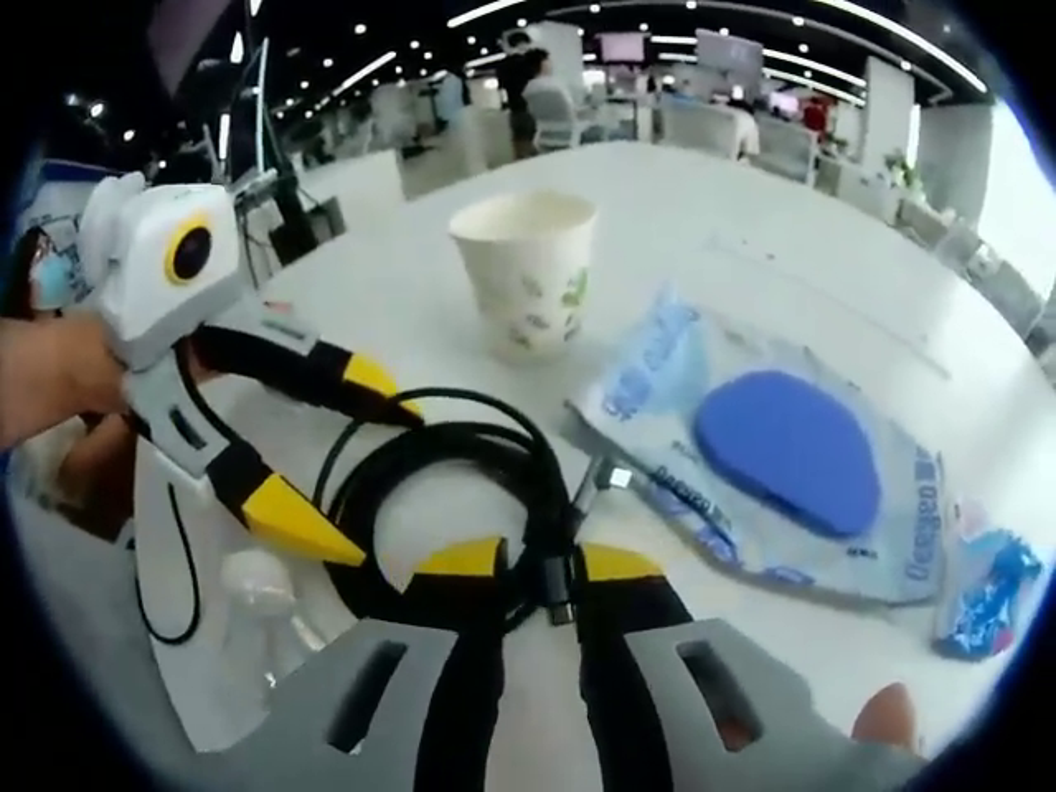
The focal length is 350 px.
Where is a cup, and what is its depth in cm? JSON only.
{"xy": [528, 273], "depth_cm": 14.4}
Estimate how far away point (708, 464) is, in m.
0.136
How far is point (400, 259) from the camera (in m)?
0.323
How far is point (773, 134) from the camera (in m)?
1.605
